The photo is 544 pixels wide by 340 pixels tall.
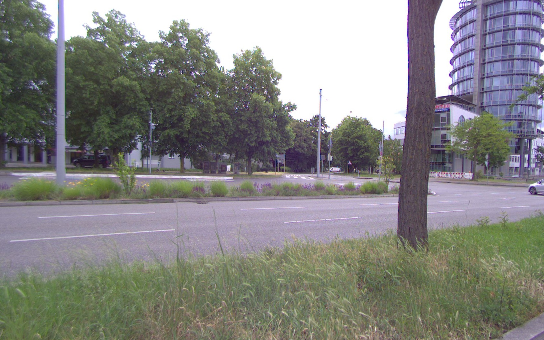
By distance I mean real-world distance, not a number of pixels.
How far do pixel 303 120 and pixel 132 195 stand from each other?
70.0 metres

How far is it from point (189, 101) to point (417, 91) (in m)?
30.6

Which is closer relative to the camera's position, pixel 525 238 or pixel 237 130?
pixel 525 238

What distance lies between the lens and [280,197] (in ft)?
50.3

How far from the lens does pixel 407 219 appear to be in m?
4.31

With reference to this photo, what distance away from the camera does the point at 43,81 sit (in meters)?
25.7

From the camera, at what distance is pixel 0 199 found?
10751 millimetres

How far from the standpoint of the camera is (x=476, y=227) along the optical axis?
22.6 ft

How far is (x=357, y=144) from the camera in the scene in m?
59.7

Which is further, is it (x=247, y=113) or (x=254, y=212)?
(x=247, y=113)

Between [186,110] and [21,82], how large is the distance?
13333 mm

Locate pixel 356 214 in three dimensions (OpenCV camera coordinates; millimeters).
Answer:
(2820, 1441, 9828)

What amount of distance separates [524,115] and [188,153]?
268 ft

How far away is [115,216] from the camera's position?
865cm

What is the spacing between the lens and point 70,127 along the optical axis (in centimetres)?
2986

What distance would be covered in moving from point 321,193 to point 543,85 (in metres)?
10.3

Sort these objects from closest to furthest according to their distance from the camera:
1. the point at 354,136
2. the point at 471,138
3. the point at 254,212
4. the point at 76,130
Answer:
1. the point at 254,212
2. the point at 76,130
3. the point at 471,138
4. the point at 354,136

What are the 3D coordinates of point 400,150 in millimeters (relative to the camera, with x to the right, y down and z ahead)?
(1950, -282, 4453)

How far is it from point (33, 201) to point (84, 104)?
22.0 metres

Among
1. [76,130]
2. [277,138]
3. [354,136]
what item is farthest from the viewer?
[354,136]

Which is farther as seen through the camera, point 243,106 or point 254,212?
point 243,106

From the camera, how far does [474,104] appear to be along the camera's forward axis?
7446 cm

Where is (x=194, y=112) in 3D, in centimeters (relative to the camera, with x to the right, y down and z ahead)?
(-757, -544, 2901)
